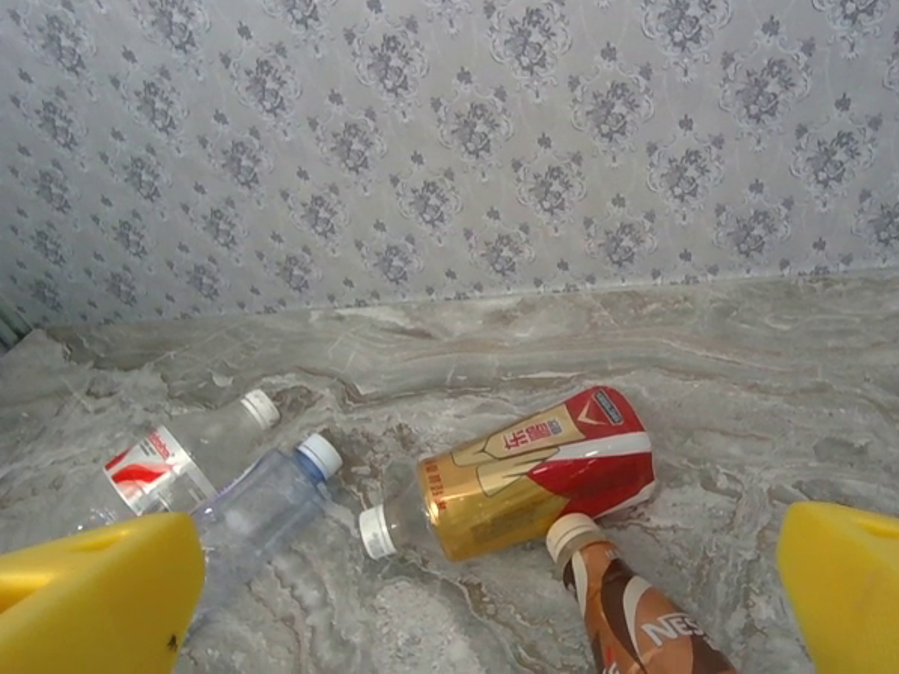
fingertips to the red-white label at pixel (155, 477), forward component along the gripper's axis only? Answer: 10.0 inches
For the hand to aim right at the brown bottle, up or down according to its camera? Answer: down
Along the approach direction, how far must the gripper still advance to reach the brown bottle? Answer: 4.3 inches
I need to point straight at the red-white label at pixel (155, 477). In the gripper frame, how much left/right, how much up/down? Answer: left: 9.1 inches; down: 8.2 inches
